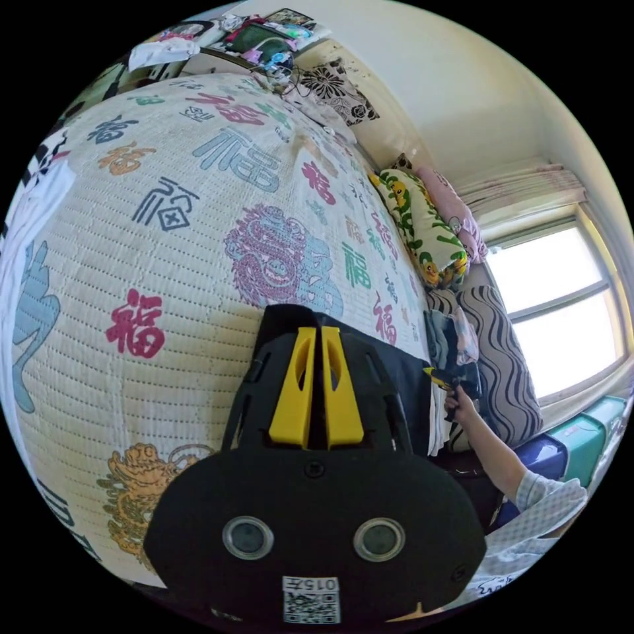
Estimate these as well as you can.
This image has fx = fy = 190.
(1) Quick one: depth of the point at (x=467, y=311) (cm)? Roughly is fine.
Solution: Roughly 90 centimeters from the viewpoint.
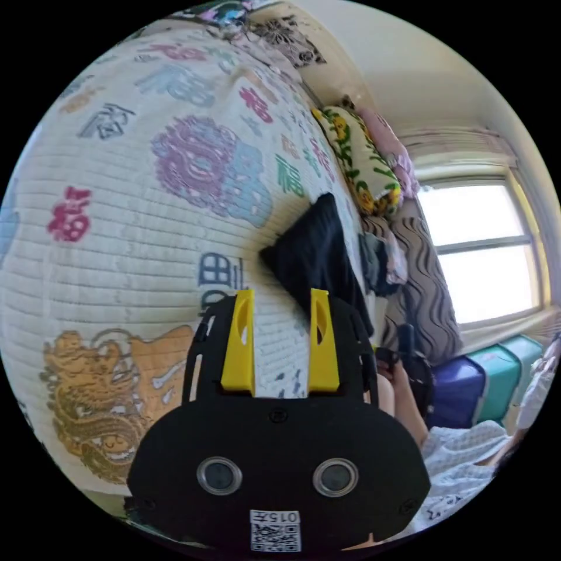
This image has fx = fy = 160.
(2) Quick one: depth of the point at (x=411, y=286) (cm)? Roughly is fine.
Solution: Roughly 82 centimeters from the viewpoint.
